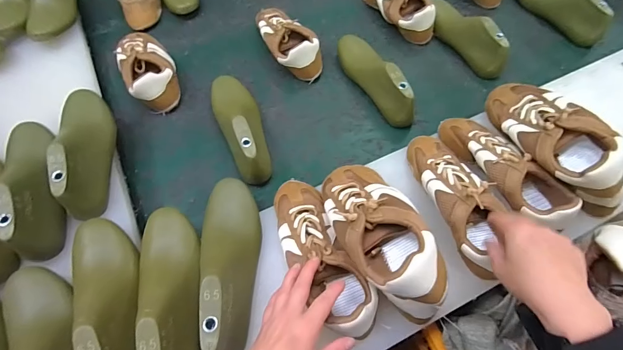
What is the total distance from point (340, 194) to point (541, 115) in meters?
0.315

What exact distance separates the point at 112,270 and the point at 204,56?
482mm

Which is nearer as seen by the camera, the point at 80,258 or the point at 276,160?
the point at 80,258

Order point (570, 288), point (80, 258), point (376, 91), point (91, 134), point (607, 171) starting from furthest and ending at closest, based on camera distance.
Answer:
point (376, 91) > point (91, 134) > point (80, 258) > point (607, 171) > point (570, 288)

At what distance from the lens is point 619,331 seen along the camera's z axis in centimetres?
27.1

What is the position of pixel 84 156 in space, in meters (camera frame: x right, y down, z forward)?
(-0.331, -0.027, 0.506)

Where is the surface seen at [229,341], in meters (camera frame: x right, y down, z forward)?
(-0.093, 0.189, 0.393)

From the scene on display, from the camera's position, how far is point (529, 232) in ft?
1.098

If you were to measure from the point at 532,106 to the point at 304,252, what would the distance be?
0.398 meters

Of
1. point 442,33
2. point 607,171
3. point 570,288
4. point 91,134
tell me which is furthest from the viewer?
point 442,33

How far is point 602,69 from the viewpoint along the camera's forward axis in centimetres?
67.0

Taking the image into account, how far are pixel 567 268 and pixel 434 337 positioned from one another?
0.272m

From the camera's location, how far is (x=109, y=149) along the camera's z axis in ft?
1.841

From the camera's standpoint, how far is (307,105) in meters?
0.692

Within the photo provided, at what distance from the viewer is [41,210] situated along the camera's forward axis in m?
0.480

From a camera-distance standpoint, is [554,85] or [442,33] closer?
[554,85]

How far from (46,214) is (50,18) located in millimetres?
479

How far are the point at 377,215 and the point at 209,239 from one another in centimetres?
22.3

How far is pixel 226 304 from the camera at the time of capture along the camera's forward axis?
1.292 ft

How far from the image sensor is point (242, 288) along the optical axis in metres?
0.434

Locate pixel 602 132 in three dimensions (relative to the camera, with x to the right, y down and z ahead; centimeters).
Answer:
(37.6, -5.6, 44.8)

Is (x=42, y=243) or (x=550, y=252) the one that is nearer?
(x=550, y=252)

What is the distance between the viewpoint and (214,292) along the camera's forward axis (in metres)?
0.383
